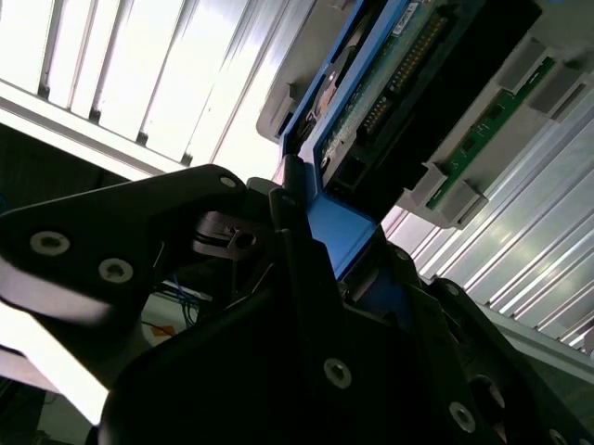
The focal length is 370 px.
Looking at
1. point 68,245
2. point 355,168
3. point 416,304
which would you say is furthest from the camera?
point 355,168

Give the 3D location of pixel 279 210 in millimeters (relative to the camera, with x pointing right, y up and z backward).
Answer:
(-5, 3, -107)

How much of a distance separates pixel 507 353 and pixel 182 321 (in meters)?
1.351

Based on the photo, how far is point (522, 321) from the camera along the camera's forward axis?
422 mm

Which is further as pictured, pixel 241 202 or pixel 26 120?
pixel 26 120

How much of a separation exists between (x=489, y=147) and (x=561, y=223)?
4.91 inches

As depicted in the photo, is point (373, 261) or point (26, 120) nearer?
point (373, 261)

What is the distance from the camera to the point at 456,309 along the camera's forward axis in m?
0.114

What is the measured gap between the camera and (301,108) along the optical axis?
0.238 m

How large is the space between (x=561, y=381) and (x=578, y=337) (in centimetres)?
171.0

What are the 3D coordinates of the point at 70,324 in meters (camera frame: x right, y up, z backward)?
(-0.041, -0.019, -0.065)

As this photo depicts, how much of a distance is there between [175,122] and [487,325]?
0.270m

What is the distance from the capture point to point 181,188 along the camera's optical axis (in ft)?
0.319

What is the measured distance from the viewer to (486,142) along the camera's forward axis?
27.4 centimetres

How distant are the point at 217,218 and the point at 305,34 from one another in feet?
0.684

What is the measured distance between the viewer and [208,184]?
0.104m

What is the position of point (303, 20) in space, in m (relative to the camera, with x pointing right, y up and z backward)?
(0.005, 0.143, -0.261)

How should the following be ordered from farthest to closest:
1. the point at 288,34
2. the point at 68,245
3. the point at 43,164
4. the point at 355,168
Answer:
the point at 43,164 → the point at 288,34 → the point at 355,168 → the point at 68,245

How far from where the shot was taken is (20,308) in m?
0.064

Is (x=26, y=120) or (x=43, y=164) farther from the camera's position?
(x=43, y=164)

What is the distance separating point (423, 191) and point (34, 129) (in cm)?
32.5

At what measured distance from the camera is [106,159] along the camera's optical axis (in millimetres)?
313

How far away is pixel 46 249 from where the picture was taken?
6.5 centimetres
